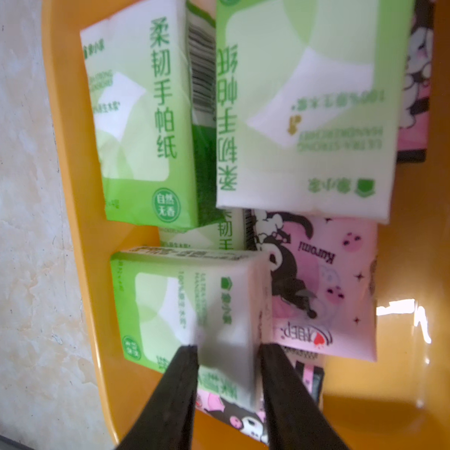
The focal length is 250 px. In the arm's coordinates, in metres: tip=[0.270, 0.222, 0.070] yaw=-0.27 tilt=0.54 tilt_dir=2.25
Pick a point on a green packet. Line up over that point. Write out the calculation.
Green packet: pixel (175, 304)
Where the gripper would land: (224, 366)
Error right in the image ≈ -0.023 m
Error up in the image ≈ 0.017 m
Image right, in the arm's axes = (cos(yaw), sin(yaw)) = (cos(-0.27), sin(-0.27)) = (0.964, -0.267)
Image up, in the arm's axes = (-sin(yaw), cos(yaw)) = (0.267, 0.964)
Move = error right × image right + error up × image up = -0.023 × (0.964, -0.267) + 0.017 × (0.267, 0.964) = (-0.018, 0.023) m
Goal = tip + move = (0.270, 0.222) + (-0.018, 0.023) = (0.252, 0.245) m
Distance to move = √((-0.018)² + 0.023²) = 0.029 m
Lined up before the move (within 0.02 m)? 0.029 ≥ 0.02, so no
